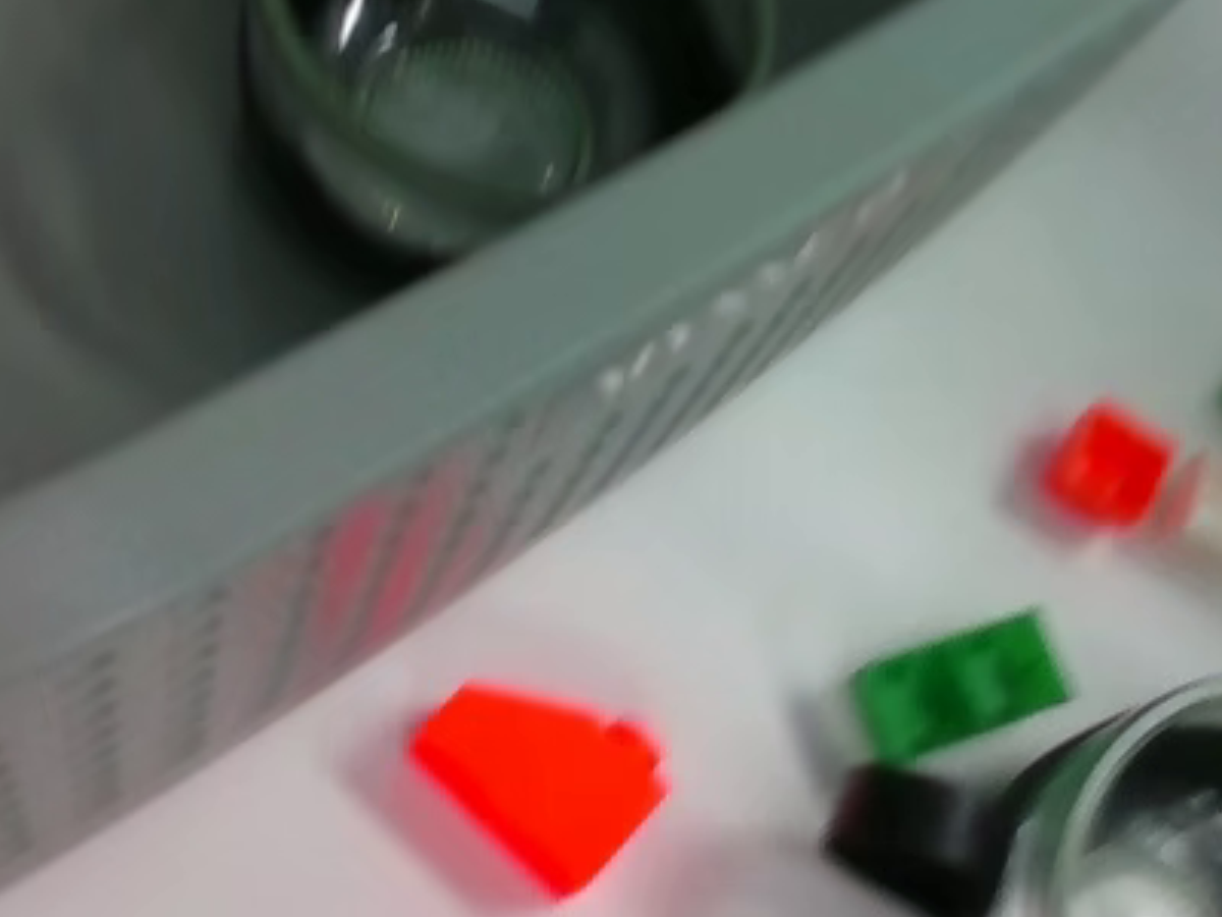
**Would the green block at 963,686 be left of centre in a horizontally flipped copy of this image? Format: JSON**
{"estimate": "yes"}

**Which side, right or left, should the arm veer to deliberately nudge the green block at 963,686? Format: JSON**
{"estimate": "right"}

